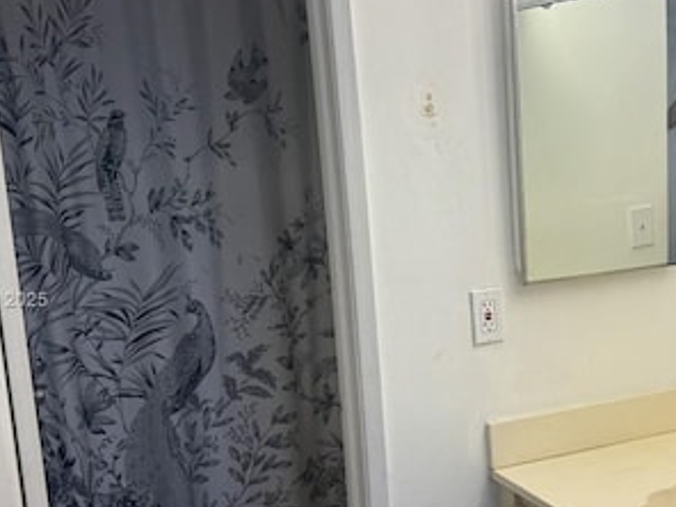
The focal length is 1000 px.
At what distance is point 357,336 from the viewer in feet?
6.42

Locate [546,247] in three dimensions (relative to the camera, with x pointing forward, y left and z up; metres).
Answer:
(2.07, -0.44, 0.01)

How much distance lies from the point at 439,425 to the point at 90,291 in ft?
3.79

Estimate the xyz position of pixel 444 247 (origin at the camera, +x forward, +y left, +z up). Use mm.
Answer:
(2009, -214, 11)

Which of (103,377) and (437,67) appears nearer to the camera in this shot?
(437,67)

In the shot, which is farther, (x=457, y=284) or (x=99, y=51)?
(x=99, y=51)

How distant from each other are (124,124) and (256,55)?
1.33 ft

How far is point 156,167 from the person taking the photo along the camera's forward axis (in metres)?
2.81

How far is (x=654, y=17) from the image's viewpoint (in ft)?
6.92

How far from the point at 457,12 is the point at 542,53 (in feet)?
0.65

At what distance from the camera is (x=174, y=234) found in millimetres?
2837

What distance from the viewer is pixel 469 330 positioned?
6.71 ft

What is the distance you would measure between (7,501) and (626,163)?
1.39 metres

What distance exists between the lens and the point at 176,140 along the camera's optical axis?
2.83 m

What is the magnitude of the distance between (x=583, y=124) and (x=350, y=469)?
0.87 metres

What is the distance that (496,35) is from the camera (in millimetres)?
2004

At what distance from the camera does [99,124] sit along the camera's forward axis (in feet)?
9.06

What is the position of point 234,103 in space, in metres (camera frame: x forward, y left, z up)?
(2.87, 0.28, 0.41)

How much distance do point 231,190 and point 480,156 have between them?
3.40 feet

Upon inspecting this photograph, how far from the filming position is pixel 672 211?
2.18 m

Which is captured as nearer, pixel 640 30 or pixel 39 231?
pixel 640 30
